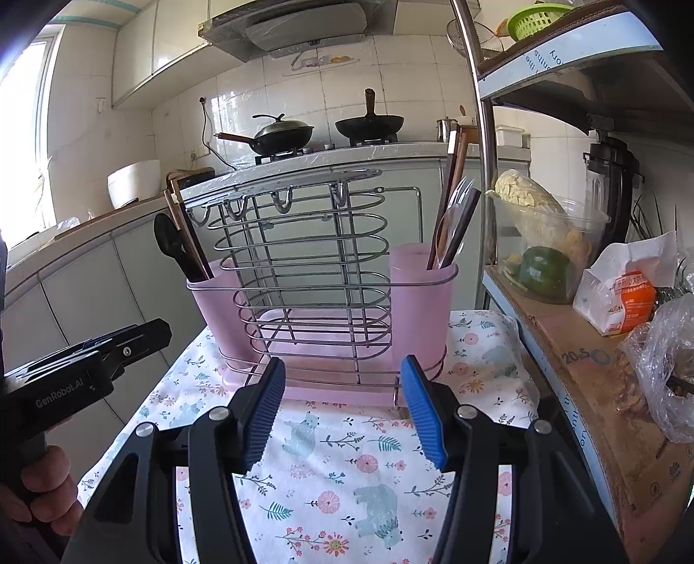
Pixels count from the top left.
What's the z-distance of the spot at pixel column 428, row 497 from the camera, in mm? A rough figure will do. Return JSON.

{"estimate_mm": 173}

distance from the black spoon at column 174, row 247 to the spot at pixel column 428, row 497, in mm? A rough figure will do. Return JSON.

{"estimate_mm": 349}

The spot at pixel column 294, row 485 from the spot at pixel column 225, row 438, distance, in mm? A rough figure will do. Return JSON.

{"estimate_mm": 189}

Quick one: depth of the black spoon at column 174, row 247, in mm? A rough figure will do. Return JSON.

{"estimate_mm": 243}

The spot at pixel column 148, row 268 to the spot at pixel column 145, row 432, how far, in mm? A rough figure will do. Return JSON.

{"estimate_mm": 1115}

